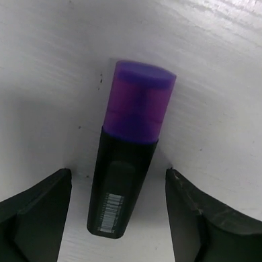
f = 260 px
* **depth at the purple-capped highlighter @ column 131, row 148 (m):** 0.12
